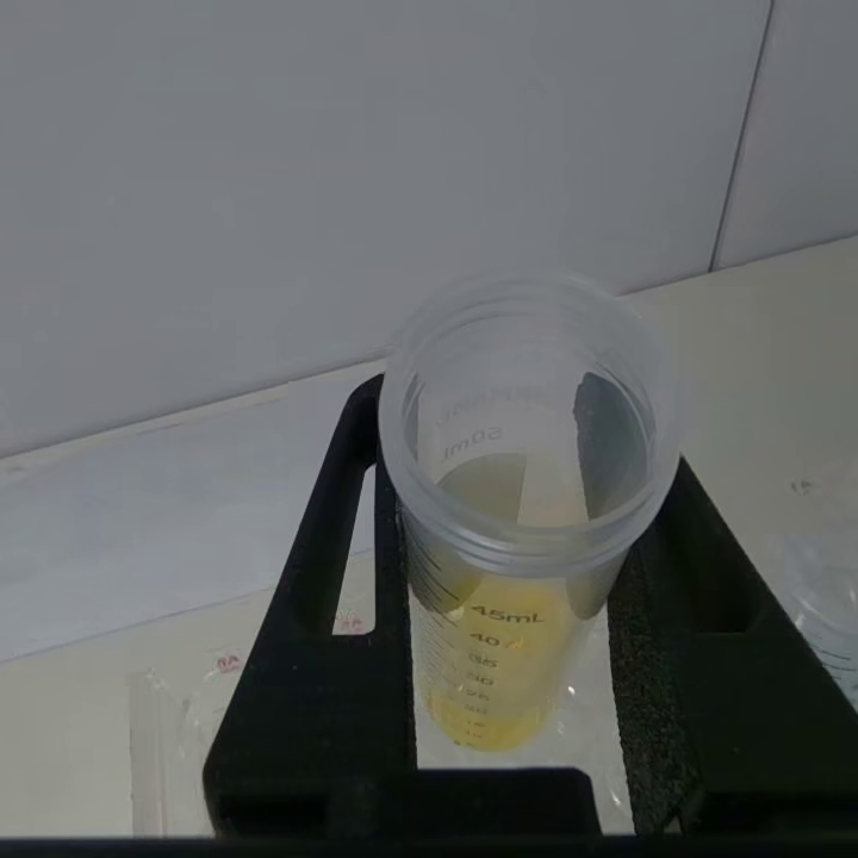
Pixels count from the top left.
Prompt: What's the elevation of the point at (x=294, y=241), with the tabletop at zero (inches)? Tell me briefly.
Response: Its height is 3.1 inches.

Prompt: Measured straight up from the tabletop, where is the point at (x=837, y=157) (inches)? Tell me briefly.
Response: It's 2.2 inches up.

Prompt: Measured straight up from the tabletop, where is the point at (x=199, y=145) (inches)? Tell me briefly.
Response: It's 5.2 inches up.

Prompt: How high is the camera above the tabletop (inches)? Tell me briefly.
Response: The camera is at 10.9 inches.

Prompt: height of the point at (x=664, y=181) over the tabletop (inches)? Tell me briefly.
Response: Its height is 2.5 inches.

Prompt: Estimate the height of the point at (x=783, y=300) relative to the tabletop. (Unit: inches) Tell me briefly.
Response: It's 0.0 inches up.

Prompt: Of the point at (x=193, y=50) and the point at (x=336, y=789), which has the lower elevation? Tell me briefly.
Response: It's the point at (x=193, y=50).

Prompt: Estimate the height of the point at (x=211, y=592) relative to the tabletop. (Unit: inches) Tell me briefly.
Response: Its height is 0.0 inches.

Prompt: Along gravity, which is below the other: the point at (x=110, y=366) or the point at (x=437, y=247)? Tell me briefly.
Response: The point at (x=110, y=366) is lower.

